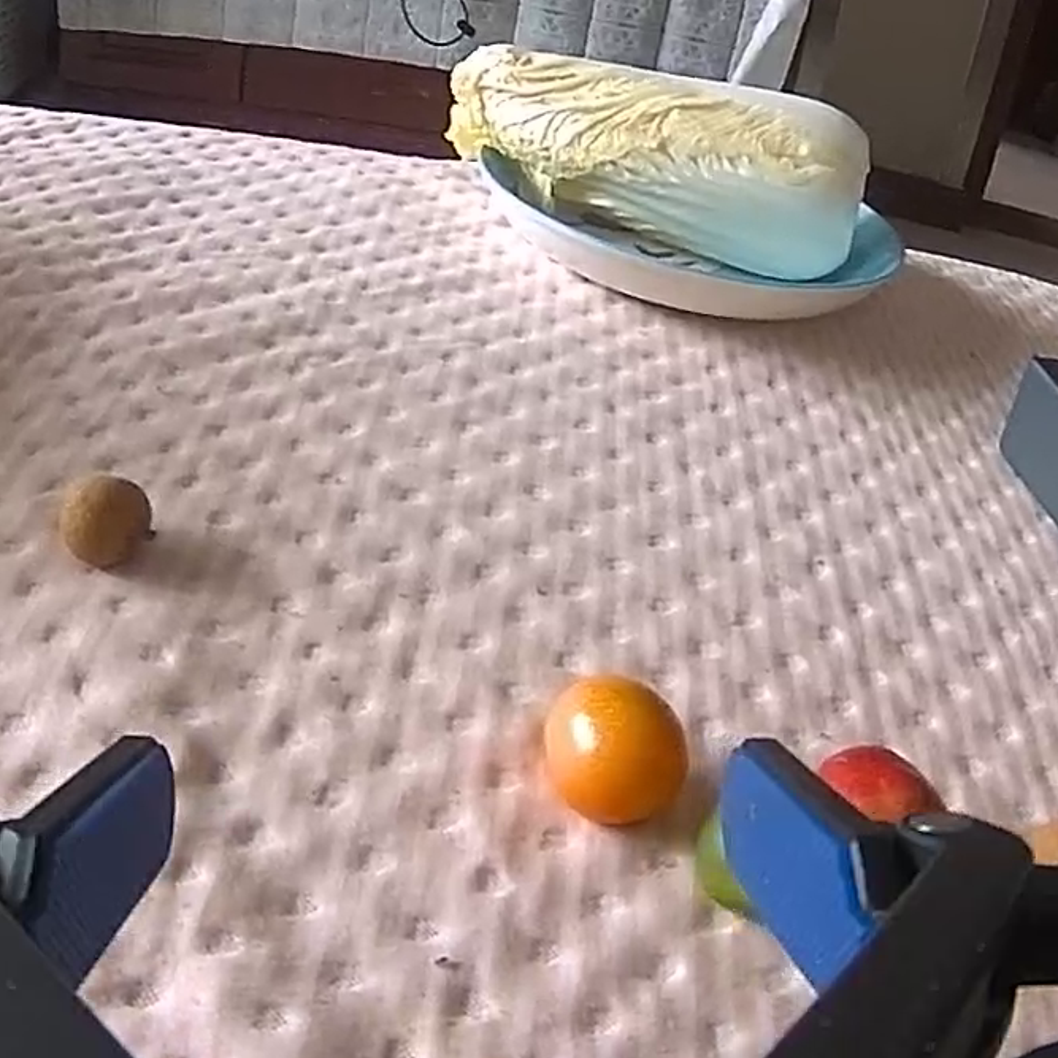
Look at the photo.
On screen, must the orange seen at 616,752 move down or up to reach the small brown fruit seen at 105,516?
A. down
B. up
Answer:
B
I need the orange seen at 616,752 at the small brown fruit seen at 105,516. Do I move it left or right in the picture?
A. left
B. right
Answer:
A
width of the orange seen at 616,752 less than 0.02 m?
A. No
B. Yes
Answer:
A
